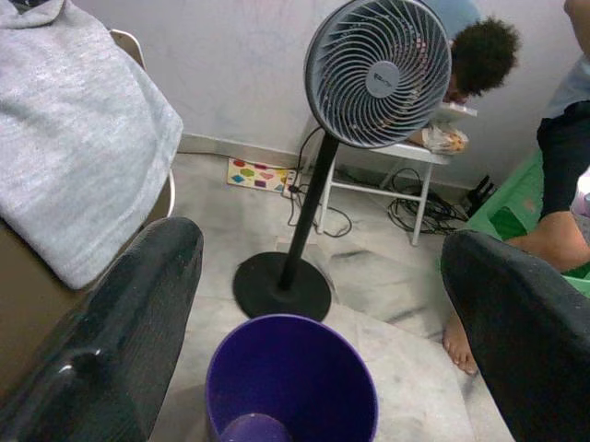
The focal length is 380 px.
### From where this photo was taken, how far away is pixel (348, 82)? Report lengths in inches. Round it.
25

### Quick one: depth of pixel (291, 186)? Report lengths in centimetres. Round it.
152

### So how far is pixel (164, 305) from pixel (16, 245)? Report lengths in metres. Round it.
0.17

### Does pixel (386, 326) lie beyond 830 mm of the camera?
yes

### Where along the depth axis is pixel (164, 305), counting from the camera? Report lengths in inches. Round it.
3

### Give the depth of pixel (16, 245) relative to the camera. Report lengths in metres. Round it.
0.19

